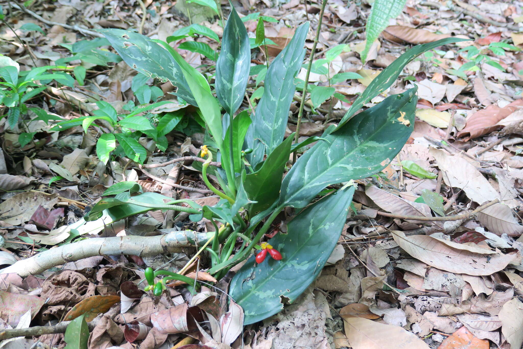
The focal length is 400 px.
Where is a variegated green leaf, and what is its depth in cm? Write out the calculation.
Pixel: (277, 98)
Endpoints: (254, 166), (302, 24)
Size in pixels = sqrt((302 - 254)^2 + (166 - 24)^2) = 150 px
Physical size: about 20.9 cm
Distance from the camera = focal length * physical size / size in pixels = 400 * 20.9 / 150 = 55.7 cm
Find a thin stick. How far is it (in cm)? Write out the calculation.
Pixel: (441, 218)
Endpoints: (377, 213), (499, 201)
Size in pixels = sqrt((499 - 377)^2 + (213 - 201)^2) = 123 px
Physical size: about 18.0 cm
Distance from the camera = focal length * physical size / size in pixels = 400 * 18.0 / 123 = 58.5 cm
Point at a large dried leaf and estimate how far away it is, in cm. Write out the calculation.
Pixel: (453, 255)
Endpoints: (394, 240), (505, 266)
Size in pixels = sqrt((505 - 394)^2 + (266 - 240)^2) = 114 px
Physical size: about 16.0 cm
Distance from the camera = focal length * physical size / size in pixels = 400 * 16.0 / 114 = 56.1 cm
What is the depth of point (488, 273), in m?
0.536
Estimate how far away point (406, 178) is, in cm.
71.5
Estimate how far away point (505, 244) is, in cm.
58.1
